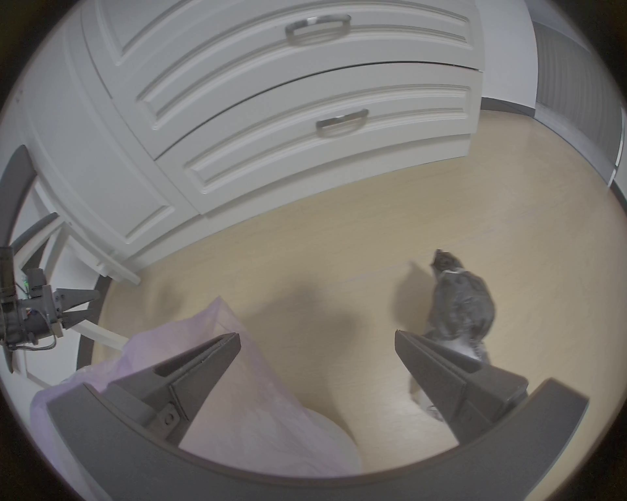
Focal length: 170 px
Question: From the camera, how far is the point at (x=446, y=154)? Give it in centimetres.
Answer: roughly 36.4 cm

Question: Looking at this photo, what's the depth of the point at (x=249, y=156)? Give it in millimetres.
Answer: roughly 314 mm

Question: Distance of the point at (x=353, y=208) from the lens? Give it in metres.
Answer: roughly 0.366 m

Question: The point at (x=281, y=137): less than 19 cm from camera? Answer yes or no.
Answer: no

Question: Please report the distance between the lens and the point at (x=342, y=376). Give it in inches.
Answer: roughly 7.8 in

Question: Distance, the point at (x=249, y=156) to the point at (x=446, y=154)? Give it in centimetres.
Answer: roughly 52.0 cm

